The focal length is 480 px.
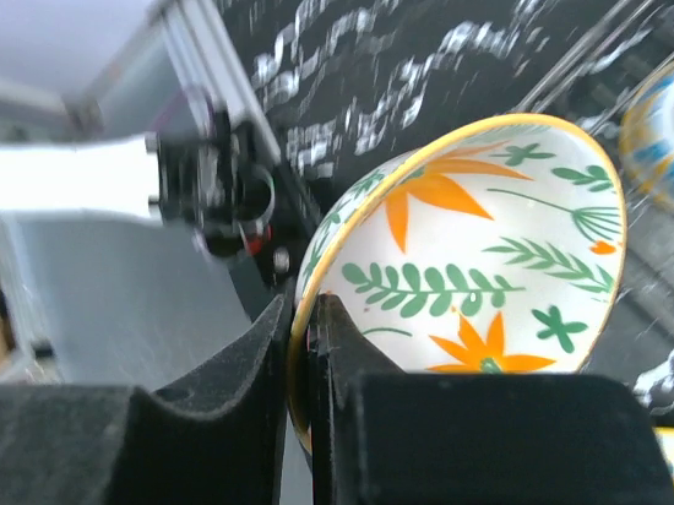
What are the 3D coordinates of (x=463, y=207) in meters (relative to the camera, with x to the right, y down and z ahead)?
(0.046, -0.016, 0.175)

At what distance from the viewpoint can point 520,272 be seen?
0.595 ft

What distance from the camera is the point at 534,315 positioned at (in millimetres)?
181

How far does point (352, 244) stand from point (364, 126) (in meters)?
0.343

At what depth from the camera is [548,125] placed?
13.7 centimetres

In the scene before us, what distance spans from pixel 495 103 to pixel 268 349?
0.391 meters

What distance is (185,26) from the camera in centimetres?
62.2

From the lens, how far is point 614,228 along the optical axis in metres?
0.162

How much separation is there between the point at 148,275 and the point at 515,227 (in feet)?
1.833

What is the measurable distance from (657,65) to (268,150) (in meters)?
0.364

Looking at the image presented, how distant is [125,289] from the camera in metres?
0.659

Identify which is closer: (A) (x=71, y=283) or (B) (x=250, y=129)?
(B) (x=250, y=129)

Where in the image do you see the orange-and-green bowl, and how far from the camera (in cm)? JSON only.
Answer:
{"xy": [477, 281], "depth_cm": 18.5}

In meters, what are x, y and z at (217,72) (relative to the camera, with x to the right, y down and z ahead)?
(-0.148, -0.222, 0.591)

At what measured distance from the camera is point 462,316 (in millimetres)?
186

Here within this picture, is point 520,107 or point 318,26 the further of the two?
point 318,26

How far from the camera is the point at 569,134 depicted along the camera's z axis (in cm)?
13.9
